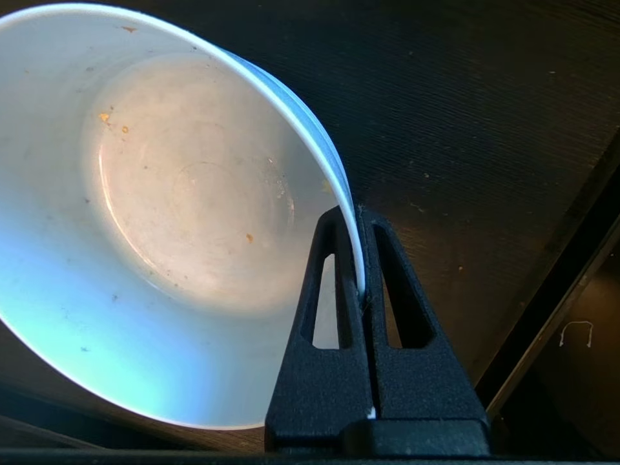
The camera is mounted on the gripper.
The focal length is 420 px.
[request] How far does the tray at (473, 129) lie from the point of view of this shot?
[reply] approx. 0.163 m
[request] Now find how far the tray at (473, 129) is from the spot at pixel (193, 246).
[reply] approx. 0.121 m
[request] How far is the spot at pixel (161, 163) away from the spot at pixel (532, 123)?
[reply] approx. 0.143 m
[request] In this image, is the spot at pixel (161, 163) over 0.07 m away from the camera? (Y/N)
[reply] Y
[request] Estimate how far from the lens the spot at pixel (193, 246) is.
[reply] approx. 0.170 m
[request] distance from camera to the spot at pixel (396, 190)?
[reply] approx. 0.178 m
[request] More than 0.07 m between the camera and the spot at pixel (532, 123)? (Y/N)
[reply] Y
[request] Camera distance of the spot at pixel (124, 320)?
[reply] approx. 0.159 m
